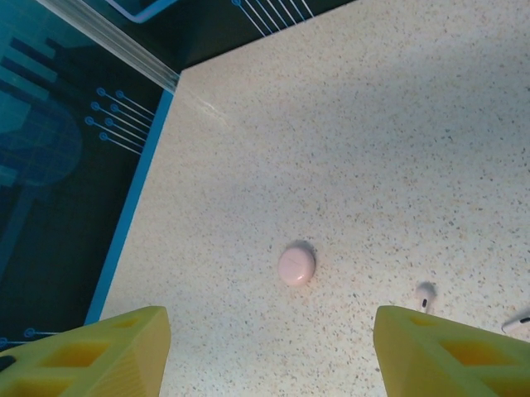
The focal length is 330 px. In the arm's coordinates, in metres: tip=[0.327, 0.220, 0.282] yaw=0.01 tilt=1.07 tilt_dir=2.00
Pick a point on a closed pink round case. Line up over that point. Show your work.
Closed pink round case: pixel (297, 266)
Going straight down, the gripper lands at: (451, 349)
Error right in the picture: about -0.140 m
Error up in the picture: about 0.095 m
Picture right, in the arm's axes = (cos(yaw), sin(yaw)) = (cos(0.01), sin(0.01)) = (1.000, 0.010)
Picture up, in the arm's axes = (-sin(yaw), cos(yaw)) = (-0.010, 1.000)
Move = error right * picture right + error up * picture up = -0.140 * (1.000, 0.010) + 0.095 * (-0.010, 1.000) = (-0.141, 0.094) m
Goal = tip + move = (0.327, 0.220) + (-0.141, 0.094) = (0.186, 0.314) m
Length of the move = sqrt((-0.141)^2 + 0.094^2) = 0.169 m
Lined up before the move (within 0.02 m)? 0.169 >= 0.02, so no
